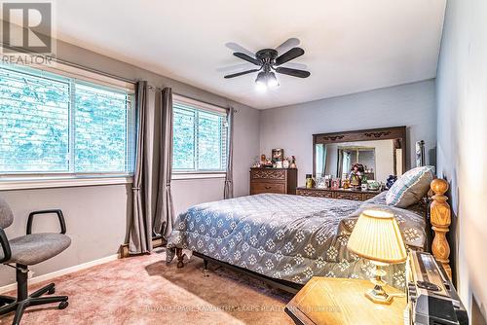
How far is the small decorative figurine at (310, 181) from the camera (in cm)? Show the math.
Edges: (310, 174), (310, 188)
Actual size ~ 27.5 cm
Apparent size = 188 - 174 = 14 px
Focal length ~ 240 px
Depth = focal length * actual size / apparent size = 240 * 27.5 / 14 = 471.4 cm
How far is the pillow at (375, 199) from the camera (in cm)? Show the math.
Edges: (364, 201), (385, 201)
Actual size ~ 21.5 cm
Apparent size = 385 - 364 = 21 px
Depth = focal length * actual size / apparent size = 240 * 21.5 / 21 = 245.7 cm
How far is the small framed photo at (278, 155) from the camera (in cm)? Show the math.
Edges: (274, 148), (274, 163)
Actual size ~ 31.8 cm
Apparent size = 163 - 148 = 15 px
Depth = focal length * actual size / apparent size = 240 * 31.8 / 15 = 508.8 cm
